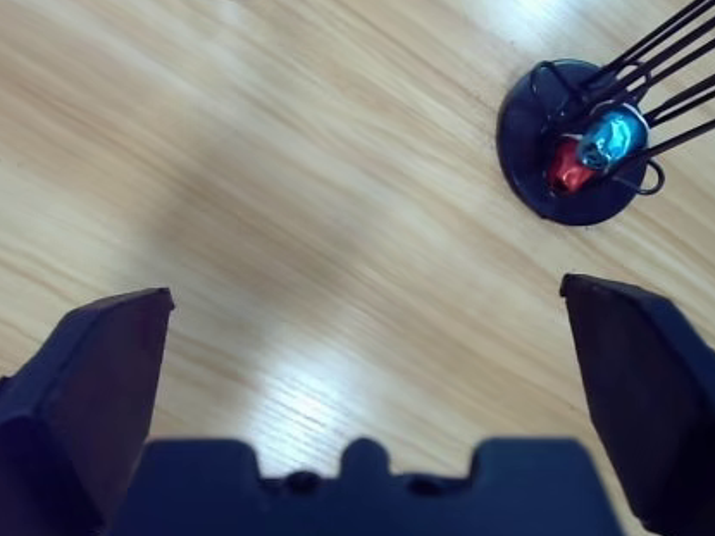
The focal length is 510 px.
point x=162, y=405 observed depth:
27.9 centimetres.
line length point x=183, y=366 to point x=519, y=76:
28.4 centimetres.
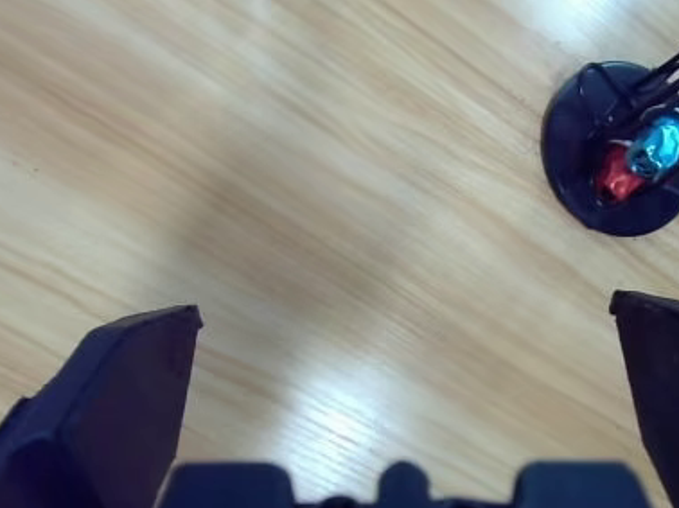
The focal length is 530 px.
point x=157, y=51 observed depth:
31.4 centimetres.
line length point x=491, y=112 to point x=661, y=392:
26.9 centimetres.
